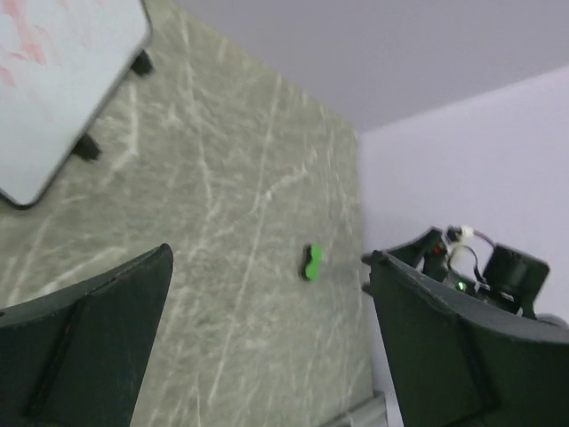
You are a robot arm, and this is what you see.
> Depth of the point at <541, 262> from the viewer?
Approximately 44.7 cm.
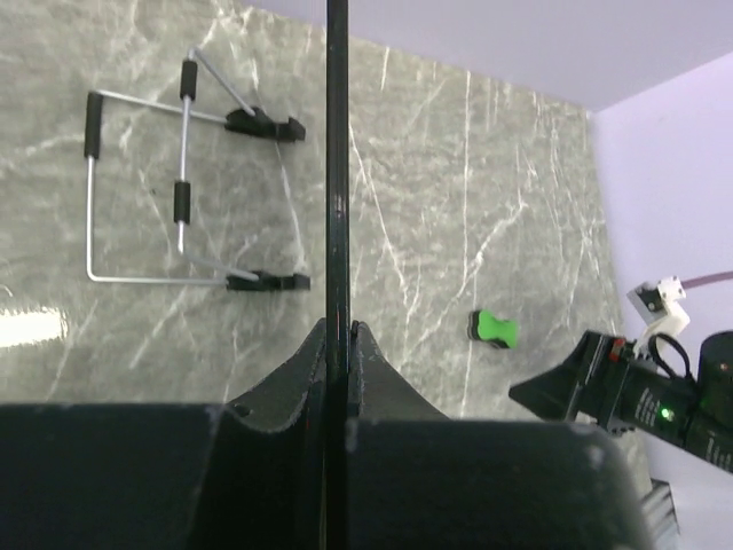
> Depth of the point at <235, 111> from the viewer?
Approximately 41.0 cm.
